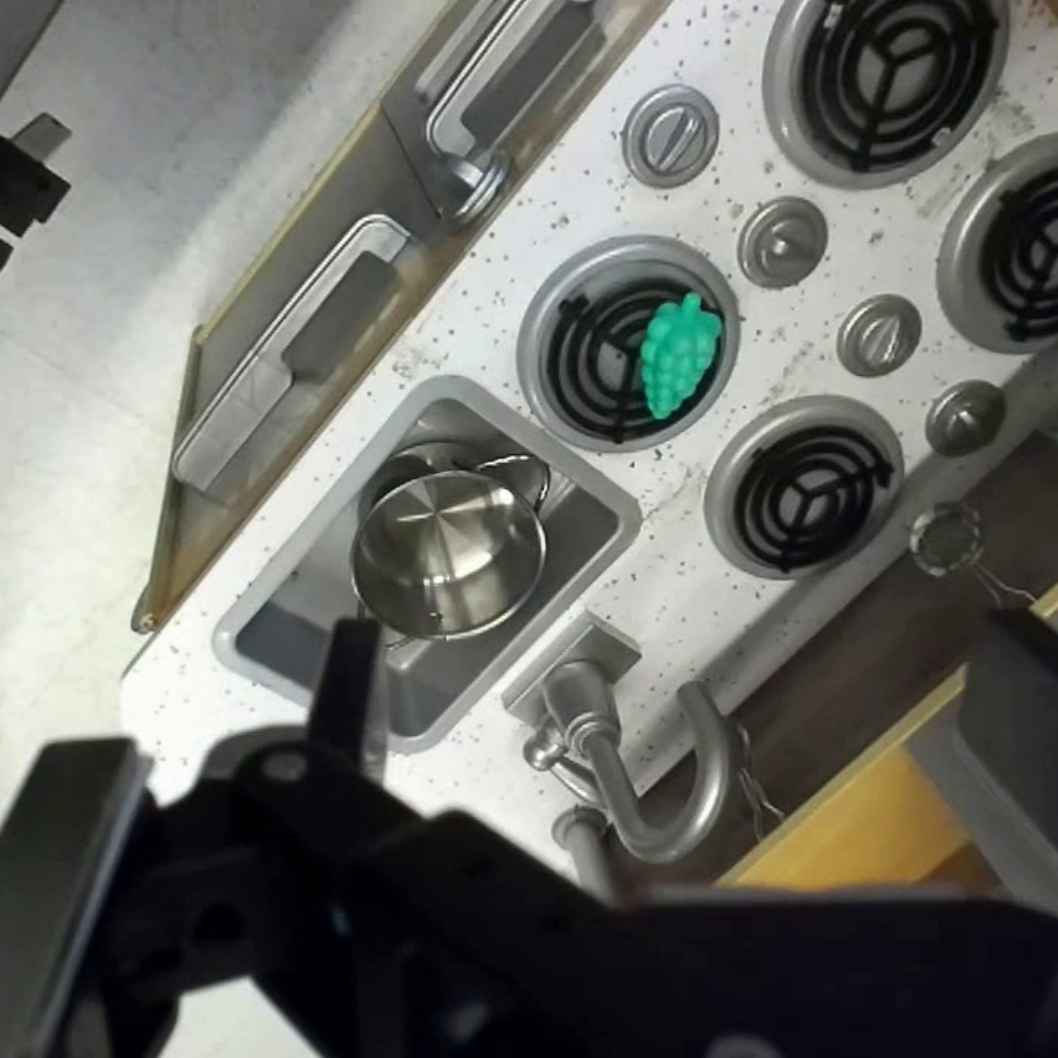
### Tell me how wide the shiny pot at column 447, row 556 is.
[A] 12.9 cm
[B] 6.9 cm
A

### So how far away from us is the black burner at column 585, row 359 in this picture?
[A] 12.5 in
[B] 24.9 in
B

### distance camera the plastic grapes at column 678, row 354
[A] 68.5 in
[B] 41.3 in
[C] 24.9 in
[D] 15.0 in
C

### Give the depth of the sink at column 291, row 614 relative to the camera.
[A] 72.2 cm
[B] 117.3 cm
A

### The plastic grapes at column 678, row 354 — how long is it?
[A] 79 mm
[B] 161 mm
A

